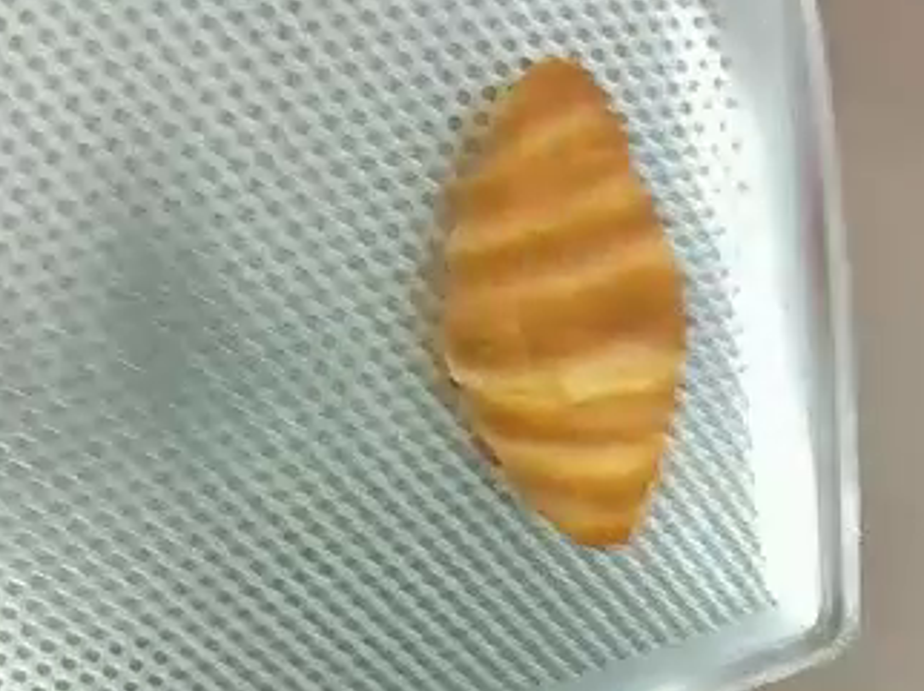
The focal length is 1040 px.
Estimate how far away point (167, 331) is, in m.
0.287
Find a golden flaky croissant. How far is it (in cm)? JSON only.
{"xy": [563, 279], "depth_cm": 27.0}
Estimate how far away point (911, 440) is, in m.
0.376
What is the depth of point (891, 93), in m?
0.332
